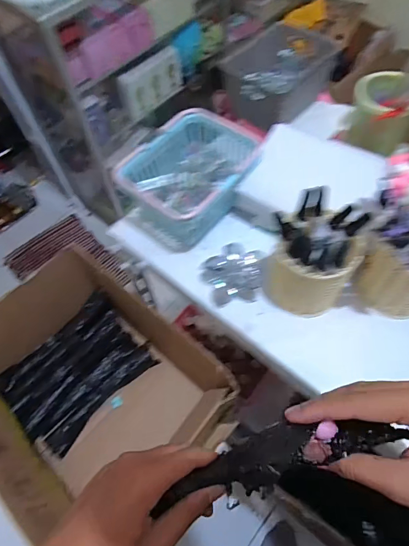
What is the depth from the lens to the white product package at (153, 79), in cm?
136.7
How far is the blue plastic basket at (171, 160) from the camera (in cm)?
50.5
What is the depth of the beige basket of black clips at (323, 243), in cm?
40.7
